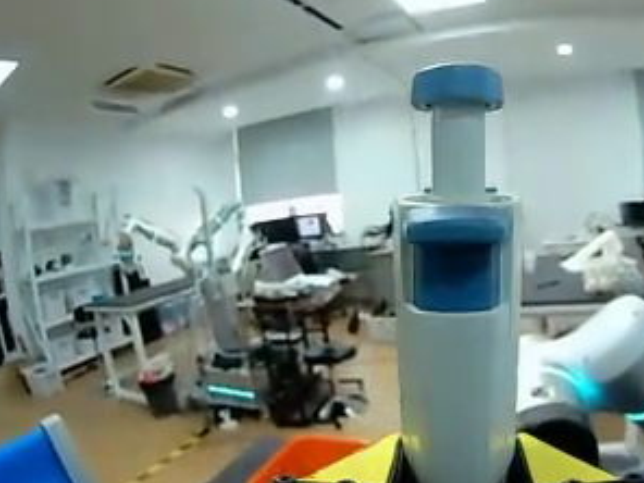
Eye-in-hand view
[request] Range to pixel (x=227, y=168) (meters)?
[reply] 6.628 m.
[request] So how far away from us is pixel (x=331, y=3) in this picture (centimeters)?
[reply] 296.3 cm, roughly.
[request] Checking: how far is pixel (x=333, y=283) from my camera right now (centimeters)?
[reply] Maybe 255.0 cm.
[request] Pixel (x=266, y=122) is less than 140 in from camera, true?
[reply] no
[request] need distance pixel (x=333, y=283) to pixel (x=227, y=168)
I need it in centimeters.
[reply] The distance is about 452.1 cm.
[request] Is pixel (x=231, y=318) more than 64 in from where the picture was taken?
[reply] yes
